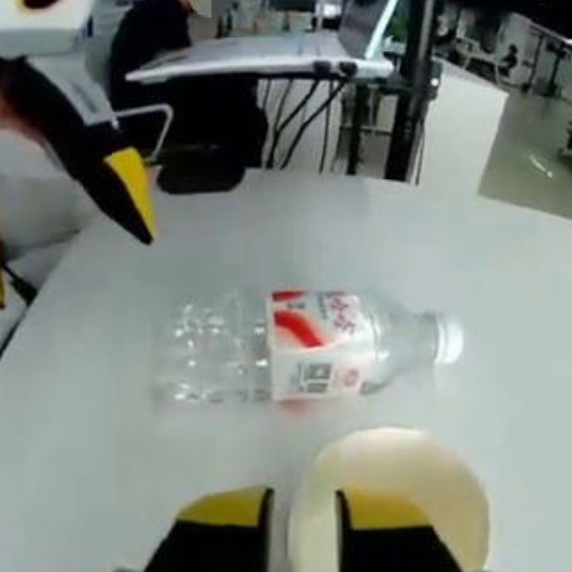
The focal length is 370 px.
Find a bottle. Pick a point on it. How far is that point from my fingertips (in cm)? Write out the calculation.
Where the fingertips would meet: at (329, 478), depth ≈ 12.8 cm
Bottle: at (285, 347), depth ≈ 18.1 cm
Ahead = object depth − fingertip depth = 18.1 − 12.8 = 5.3 cm
Right of the fingertips ≈ -1.8 cm
Down from the fingertips ≈ -4.5 cm
Straight-line distance = √(ahead² + right² + down²) = √(5.3² + (-1.8)² + (-4.5)²) = 7.2 cm
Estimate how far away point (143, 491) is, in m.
0.17
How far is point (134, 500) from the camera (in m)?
0.17
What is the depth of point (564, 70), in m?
3.17
